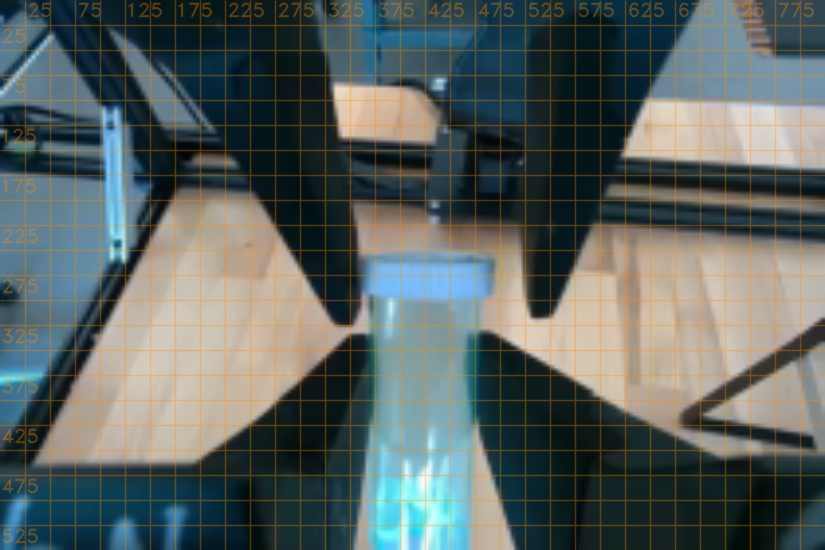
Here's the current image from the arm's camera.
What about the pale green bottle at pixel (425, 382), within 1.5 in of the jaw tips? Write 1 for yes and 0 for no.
1
